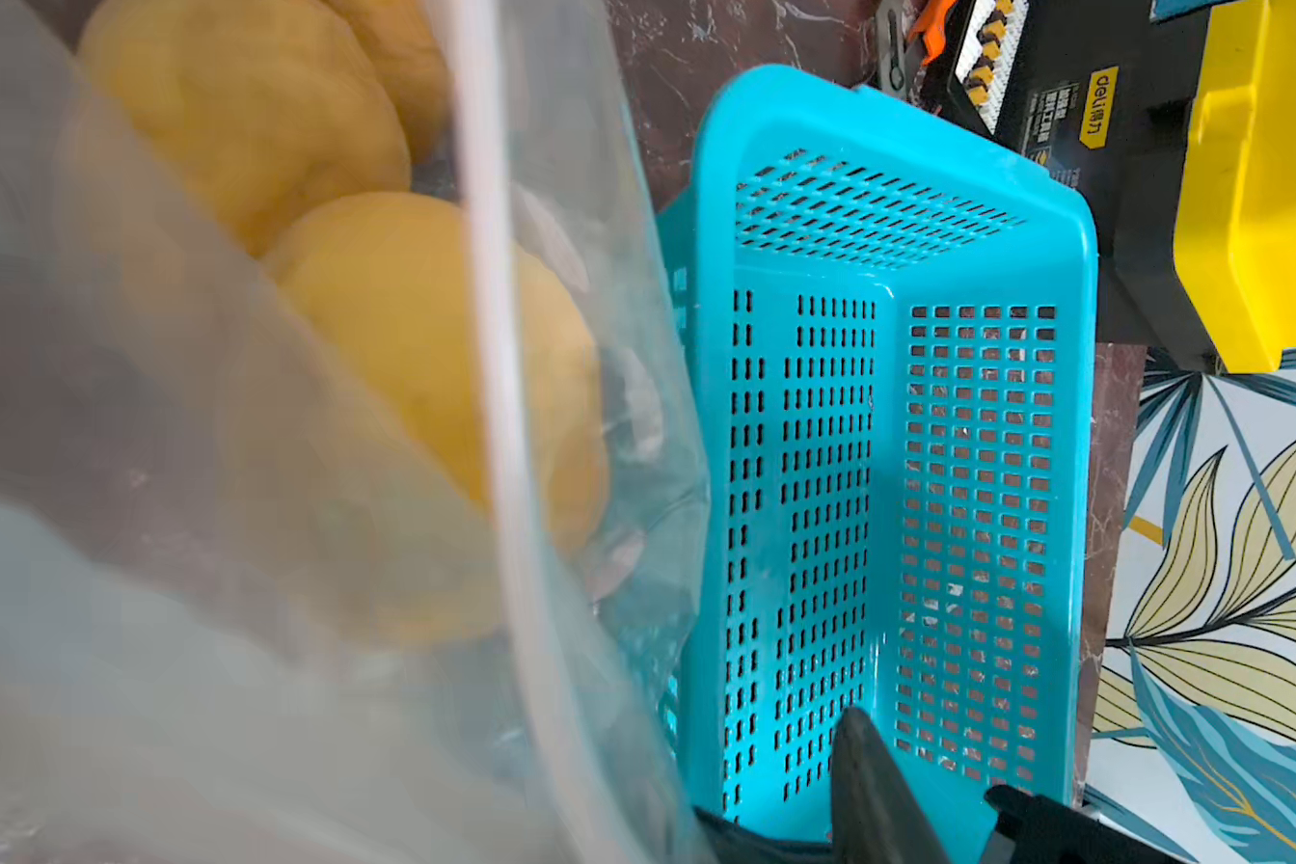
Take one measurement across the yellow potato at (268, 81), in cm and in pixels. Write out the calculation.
Actual span ≈ 4.7 cm
Edge pixels: (172, 167), (340, 18)
Span in the image = √((340 − 172)² + (167 − 18)²) = 225 px
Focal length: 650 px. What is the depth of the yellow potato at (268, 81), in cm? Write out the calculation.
Distance = focal length × actual span ÷ span in the image = 650 × 4.7 ÷ 225 = 13.6 cm
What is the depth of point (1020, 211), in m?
0.293
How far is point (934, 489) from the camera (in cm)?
37.9
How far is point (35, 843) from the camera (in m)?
0.160
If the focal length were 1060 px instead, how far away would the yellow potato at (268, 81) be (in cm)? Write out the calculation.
Distance = focal length × actual span ÷ span in the image = 1060 × 4.7 ÷ 225 = 22.1 cm
